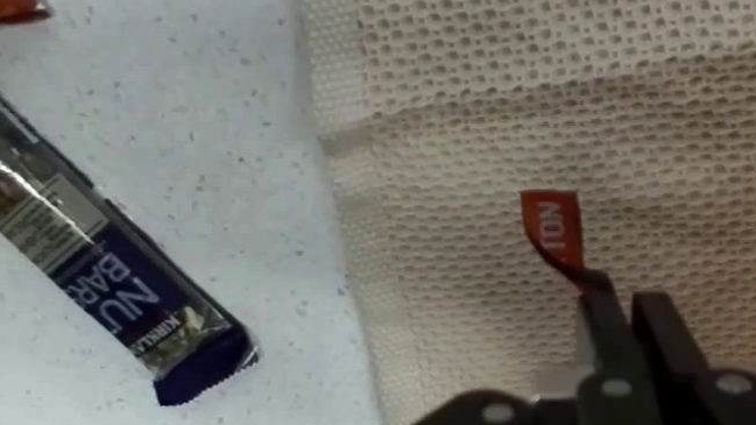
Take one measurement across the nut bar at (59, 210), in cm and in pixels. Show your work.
Physical size ≈ 3.5 cm
Endpoints: (20, 251), (89, 181)
Apparent size = √((89 − 20)² + (251 − 181)²) = 98 px
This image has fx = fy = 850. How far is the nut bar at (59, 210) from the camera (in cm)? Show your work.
Distance = focal length × physical size / apparent size = 850 × 3.5 / 98 = 30.4 cm
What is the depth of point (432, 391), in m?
0.332
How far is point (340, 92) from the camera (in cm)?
26.8
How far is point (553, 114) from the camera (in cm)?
26.7
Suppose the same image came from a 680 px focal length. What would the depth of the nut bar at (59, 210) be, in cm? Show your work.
Distance = focal length × physical size / apparent size = 680 × 3.5 / 98 = 24.3 cm
